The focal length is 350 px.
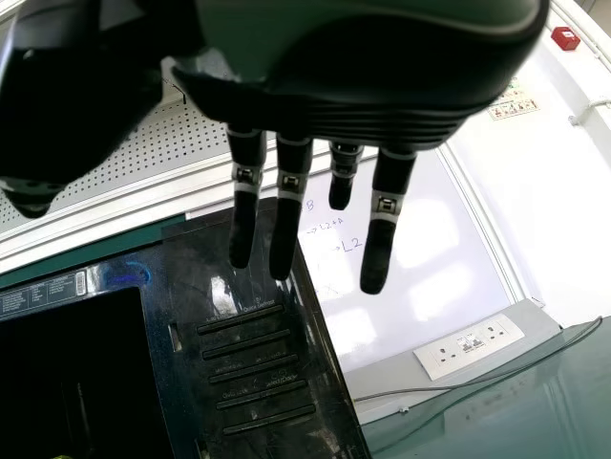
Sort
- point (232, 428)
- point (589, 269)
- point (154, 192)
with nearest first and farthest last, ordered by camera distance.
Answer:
point (232, 428) < point (589, 269) < point (154, 192)

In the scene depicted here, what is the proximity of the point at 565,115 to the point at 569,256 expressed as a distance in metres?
0.40

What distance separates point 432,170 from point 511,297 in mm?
333

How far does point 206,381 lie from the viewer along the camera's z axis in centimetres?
22.9

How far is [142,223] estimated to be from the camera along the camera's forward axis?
0.80 m

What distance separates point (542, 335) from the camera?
0.57 metres

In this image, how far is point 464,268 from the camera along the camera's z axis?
2.225 feet

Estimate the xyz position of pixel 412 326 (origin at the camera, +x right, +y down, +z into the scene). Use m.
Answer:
(0.181, 0.230, 0.637)

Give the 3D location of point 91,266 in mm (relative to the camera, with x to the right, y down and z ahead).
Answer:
(-207, 54, 275)

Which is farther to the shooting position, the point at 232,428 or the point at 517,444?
the point at 517,444

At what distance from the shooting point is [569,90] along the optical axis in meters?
0.73

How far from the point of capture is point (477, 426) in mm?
526

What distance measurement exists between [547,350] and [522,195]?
0.36m

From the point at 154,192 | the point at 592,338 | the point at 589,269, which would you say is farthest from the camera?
the point at 154,192

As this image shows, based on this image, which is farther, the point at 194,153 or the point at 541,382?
the point at 194,153

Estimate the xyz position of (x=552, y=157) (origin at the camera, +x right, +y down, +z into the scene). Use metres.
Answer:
(0.570, -0.121, 0.734)

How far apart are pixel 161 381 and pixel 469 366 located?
544mm

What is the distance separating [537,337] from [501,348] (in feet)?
0.26

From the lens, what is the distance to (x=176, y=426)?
0.702 ft

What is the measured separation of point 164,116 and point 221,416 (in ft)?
3.08

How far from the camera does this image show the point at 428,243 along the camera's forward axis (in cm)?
70.9

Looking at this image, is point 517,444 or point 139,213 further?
point 139,213

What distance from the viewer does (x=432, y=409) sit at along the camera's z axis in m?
0.52
